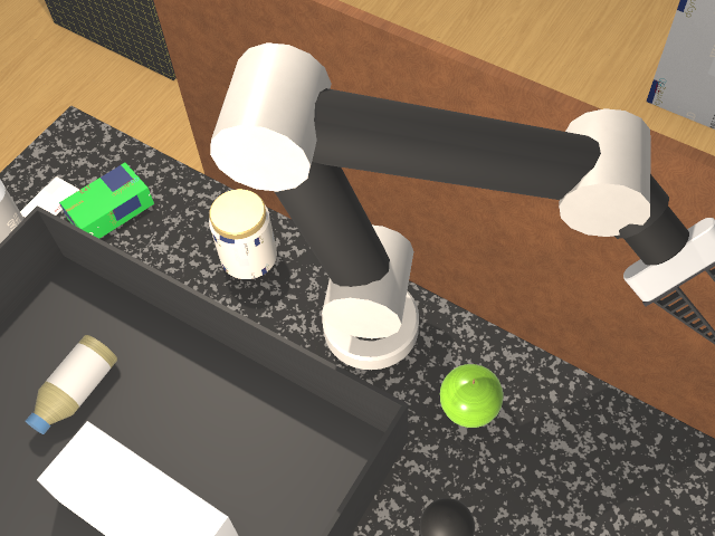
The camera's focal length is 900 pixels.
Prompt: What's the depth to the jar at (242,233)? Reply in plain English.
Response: Somewhere near 4.0 feet.

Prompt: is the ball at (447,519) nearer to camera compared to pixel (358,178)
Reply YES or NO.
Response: YES

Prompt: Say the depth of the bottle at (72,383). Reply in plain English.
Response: Its depth is about 3.9 feet.

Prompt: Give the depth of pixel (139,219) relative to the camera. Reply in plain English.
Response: Pixel (139,219) sits about 4.6 feet away.

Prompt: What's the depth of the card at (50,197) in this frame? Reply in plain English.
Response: That's 4.7 feet.

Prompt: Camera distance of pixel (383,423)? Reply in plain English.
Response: Approximately 3.8 feet.

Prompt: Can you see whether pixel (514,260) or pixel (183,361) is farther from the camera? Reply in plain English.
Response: Farther: pixel (514,260)

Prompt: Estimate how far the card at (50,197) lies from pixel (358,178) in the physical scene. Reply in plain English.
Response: roughly 1.8 feet

